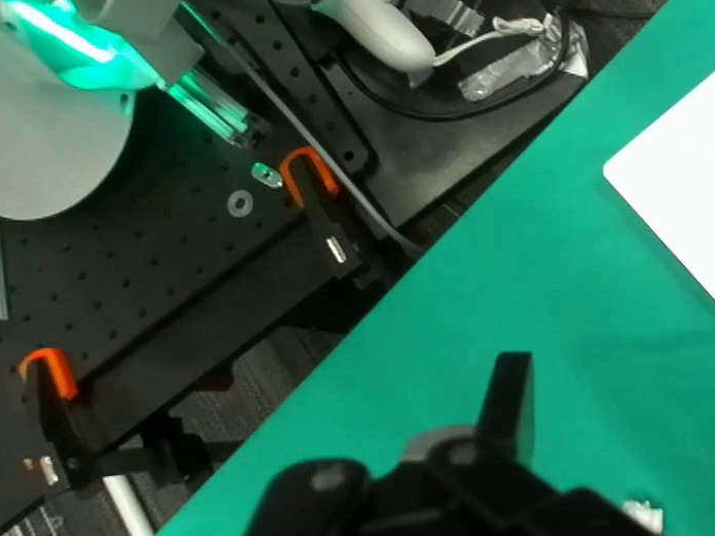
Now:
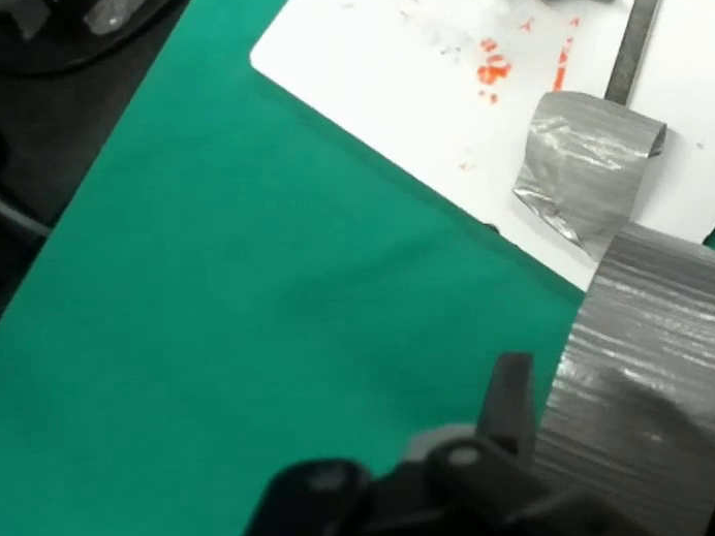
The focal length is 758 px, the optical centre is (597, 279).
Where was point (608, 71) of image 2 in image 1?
out of view
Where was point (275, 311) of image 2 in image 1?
[577, 354]
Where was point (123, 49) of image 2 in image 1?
[483, 113]
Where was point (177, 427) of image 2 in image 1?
hidden
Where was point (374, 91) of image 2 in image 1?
[687, 216]
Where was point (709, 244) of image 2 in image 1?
out of view
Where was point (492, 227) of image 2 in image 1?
out of view
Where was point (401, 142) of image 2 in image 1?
[699, 259]
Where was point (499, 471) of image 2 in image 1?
on the gripper
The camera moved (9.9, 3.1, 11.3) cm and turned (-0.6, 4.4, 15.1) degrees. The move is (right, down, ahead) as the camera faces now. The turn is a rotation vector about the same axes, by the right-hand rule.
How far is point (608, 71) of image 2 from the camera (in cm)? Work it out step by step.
In image 1: out of view, so can't triangulate
Depth by eye ~ 30.1 cm
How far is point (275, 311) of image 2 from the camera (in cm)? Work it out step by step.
In image 1: (577, 354)
Lens distortion: small
Corrected for the turn = (577, 354) rotated by (0.6, -4.4, -15.1) degrees = (539, 357)
Disparity in x = 539 - 275 = 264 px
Pixels from centre = 539 - 597 = -58 px
Depth = (focal length * move right - pixels from centre * move ahead) / disparity = (758 * 9.9 - (-58) * 11.3) / 264 = (7504.2 - (-655.4)) / 264 = 8159.6 / 264 = 30.9 cm
